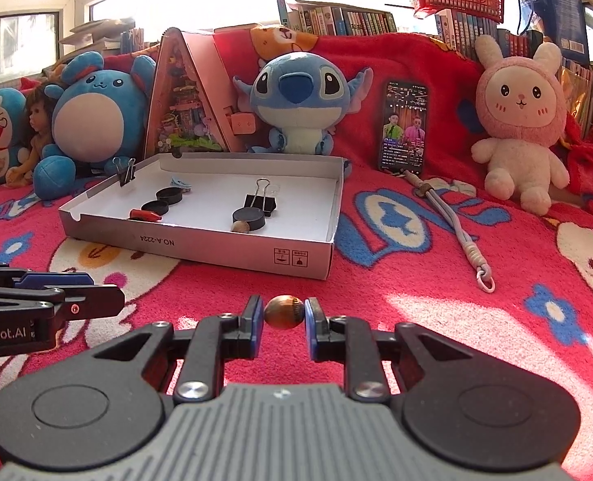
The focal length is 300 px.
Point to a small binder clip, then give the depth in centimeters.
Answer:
(126,172), 37.3 centimeters

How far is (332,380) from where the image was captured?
0.16 meters

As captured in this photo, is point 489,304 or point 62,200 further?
point 62,200

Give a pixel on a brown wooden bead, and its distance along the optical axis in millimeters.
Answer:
[284, 311], 127 millimeters

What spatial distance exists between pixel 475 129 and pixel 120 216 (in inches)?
22.28

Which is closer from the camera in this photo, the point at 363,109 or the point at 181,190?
the point at 181,190

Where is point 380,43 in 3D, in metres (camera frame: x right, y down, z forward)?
(0.151, -0.341, 0.436)

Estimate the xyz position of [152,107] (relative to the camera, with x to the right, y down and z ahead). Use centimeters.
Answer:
(-23.4, -21.7, 42.4)

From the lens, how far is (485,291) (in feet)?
0.73

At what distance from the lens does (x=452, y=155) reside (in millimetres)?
454

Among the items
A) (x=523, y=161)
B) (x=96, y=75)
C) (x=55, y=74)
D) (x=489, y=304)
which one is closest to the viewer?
(x=489, y=304)

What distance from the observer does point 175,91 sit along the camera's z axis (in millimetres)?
427

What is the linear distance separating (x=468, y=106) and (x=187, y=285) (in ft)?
1.72

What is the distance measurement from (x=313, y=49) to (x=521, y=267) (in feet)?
1.52

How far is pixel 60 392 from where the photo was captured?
1.73 inches

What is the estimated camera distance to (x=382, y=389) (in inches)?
2.28

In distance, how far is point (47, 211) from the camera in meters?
0.33

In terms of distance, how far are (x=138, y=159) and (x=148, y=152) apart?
0.04 meters

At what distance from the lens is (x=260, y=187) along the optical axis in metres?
0.40
